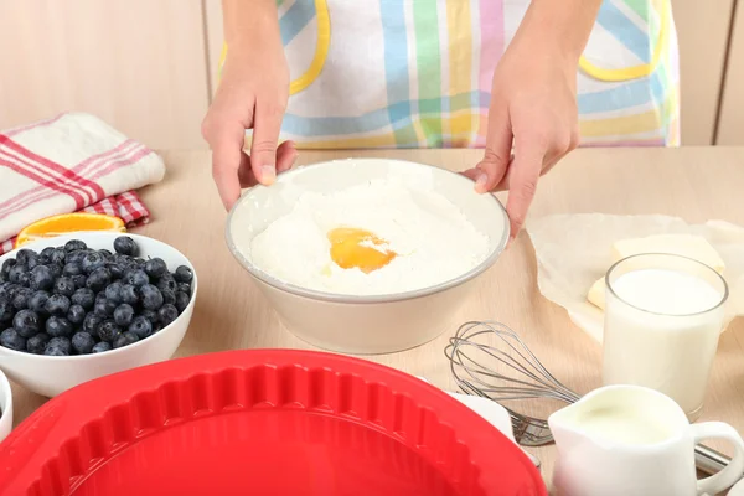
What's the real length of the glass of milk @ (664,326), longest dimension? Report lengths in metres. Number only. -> 0.119
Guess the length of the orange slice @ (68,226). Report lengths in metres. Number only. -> 0.088
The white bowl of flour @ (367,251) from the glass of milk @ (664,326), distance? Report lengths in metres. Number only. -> 0.244
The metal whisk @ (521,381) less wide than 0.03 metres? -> no
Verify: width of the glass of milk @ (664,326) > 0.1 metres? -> no
